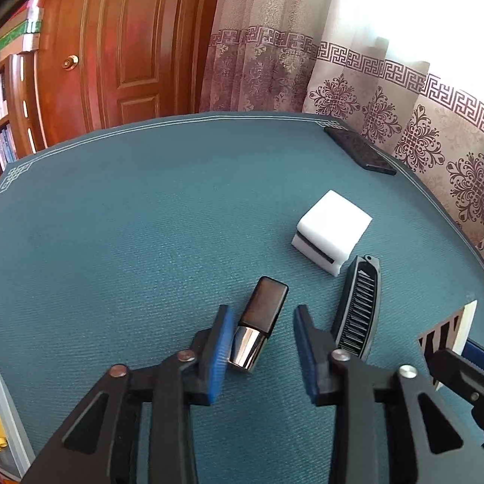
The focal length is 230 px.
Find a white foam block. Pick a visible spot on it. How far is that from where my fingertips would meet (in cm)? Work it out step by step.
Where the fingertips would meet: pixel (261, 312), depth ≈ 13.1 cm
White foam block: pixel (334, 224), depth ≈ 17.1 cm
Forward = object depth - fingertip depth = 17.1 - 13.1 = 4.0 cm
Right of the fingertips ≈ 5.6 cm
Down from the fingertips ≈ -5.7 cm
Straight-line distance = sqrt(forward^2 + right^2 + down^2) = sqrt(4.0^2 + 5.6^2 + (-5.7)^2) = 8.9 cm
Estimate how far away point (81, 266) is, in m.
0.140
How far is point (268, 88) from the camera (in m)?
0.464
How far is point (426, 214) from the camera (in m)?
0.270
